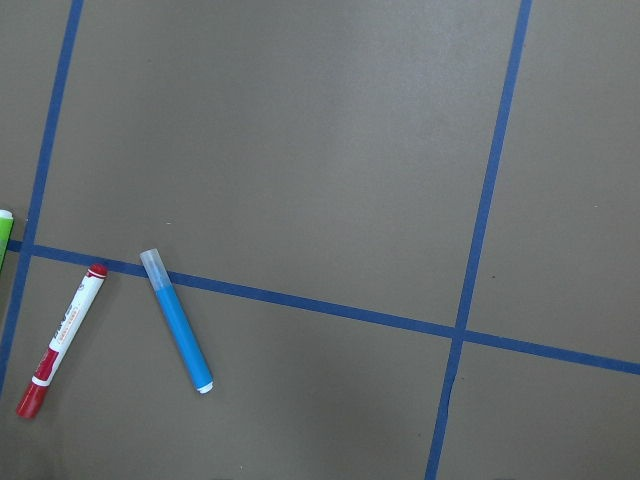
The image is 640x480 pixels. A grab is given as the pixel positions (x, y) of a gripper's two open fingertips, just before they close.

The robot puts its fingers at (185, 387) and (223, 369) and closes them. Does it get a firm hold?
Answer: No

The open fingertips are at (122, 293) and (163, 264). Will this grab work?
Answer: No

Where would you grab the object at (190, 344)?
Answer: [[159, 328], [198, 311]]

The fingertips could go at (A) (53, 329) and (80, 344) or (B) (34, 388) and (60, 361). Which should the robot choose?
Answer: A

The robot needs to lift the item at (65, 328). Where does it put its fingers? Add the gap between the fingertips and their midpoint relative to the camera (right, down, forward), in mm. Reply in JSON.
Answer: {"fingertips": [[47, 329], [84, 348]], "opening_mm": 36, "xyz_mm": [-225, 89, 407]}

